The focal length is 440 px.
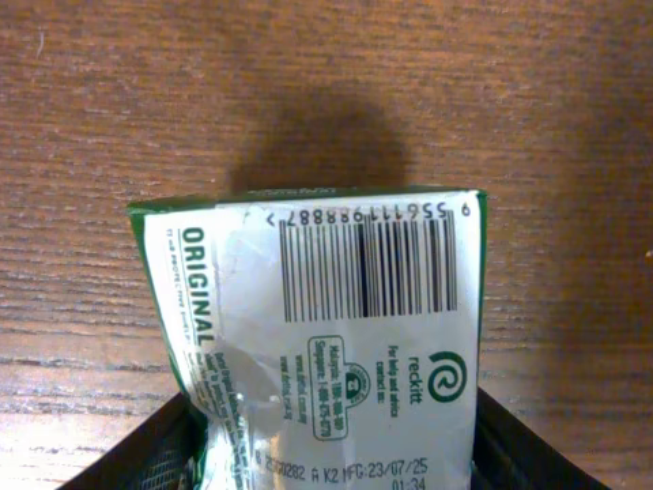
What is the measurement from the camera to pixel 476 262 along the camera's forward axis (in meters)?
0.066

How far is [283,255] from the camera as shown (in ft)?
0.206

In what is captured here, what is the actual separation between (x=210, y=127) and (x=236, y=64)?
15 mm

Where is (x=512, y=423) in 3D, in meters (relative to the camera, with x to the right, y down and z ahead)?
(0.030, 0.029, 0.071)

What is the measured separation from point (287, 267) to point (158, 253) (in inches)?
0.74

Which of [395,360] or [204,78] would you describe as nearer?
[395,360]

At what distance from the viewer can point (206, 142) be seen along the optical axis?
9.8cm

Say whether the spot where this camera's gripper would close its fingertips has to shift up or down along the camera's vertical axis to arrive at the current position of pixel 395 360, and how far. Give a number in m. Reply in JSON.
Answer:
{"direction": "up", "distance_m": 0.017}

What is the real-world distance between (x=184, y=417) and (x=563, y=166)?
0.297 ft

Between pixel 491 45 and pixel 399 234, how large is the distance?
5.6 cm

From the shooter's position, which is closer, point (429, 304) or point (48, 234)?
point (429, 304)

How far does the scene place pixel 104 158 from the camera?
9.9cm

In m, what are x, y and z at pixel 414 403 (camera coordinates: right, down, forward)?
(0.013, 0.024, 0.066)

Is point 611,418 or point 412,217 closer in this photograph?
point 412,217

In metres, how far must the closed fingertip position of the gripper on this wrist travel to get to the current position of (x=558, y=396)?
0.051

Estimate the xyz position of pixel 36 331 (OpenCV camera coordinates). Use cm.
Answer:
(-6.7, 2.0, 10.3)

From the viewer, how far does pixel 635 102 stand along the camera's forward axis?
0.092m

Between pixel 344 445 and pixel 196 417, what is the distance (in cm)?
2.4

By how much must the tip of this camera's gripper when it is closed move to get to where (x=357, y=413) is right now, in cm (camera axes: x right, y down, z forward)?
(0.3, -0.9, -2.9)

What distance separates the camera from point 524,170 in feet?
0.310

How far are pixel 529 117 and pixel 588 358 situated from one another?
0.181 ft

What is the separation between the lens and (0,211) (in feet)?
0.331

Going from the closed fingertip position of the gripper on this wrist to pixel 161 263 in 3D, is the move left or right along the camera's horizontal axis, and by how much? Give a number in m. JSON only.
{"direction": "left", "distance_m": 0.025}

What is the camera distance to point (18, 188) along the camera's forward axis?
100 millimetres

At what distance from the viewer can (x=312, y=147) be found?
0.096 m
